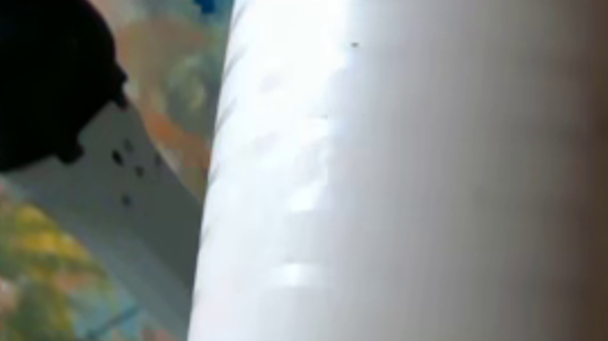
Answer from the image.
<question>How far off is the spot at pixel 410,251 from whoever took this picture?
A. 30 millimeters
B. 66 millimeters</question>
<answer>B</answer>
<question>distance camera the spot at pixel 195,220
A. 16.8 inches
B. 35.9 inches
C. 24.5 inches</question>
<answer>A</answer>
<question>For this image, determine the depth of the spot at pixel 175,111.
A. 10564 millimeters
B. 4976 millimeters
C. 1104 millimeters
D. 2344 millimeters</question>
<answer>C</answer>
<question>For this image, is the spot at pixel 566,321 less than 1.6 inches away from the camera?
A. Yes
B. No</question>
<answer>B</answer>
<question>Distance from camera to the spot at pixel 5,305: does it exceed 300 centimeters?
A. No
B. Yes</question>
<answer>A</answer>
